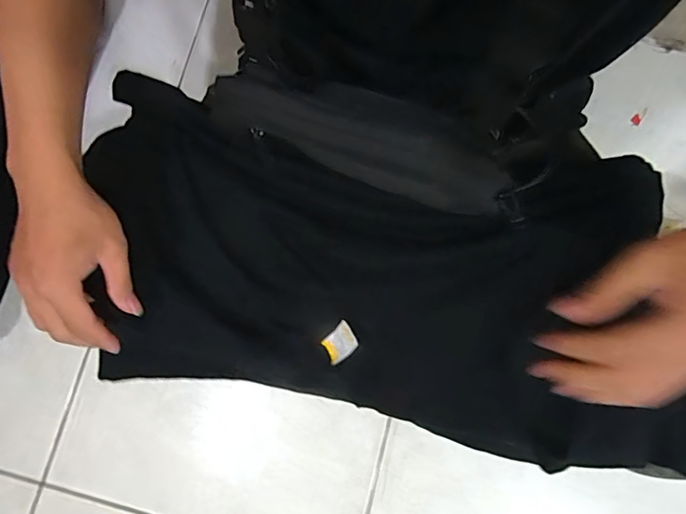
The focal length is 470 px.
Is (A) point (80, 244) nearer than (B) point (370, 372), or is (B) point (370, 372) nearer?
(A) point (80, 244)

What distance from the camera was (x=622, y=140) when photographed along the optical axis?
24.87 inches

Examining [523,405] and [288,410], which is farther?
[288,410]

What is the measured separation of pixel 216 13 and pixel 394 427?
0.63 m

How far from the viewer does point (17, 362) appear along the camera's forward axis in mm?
616

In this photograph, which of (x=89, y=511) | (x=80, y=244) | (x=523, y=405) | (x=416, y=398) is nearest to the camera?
(x=80, y=244)

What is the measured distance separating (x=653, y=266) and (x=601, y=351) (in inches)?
2.52

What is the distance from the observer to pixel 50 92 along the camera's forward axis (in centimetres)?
35.9

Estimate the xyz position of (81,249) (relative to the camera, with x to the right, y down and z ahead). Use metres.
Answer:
(-0.206, -0.006, 0.373)

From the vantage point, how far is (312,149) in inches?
15.48

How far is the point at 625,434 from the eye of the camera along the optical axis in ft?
1.29

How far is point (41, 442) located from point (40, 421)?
0.03 metres

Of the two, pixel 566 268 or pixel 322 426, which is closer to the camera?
pixel 566 268

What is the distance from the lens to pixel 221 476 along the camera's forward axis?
1.902ft

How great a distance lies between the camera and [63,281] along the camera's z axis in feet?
1.21

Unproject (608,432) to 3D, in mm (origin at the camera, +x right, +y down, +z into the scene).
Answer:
(229, 151, 397)

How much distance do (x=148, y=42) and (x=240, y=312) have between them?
0.44 m

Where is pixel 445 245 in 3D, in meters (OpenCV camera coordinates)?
(0.104, -0.012, 0.464)

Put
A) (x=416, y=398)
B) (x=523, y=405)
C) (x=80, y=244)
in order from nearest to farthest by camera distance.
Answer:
(x=80, y=244) → (x=523, y=405) → (x=416, y=398)

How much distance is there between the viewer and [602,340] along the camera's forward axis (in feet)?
0.99

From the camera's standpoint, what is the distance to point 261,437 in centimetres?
59.1

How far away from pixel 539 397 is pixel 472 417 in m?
0.07

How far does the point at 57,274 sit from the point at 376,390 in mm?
312
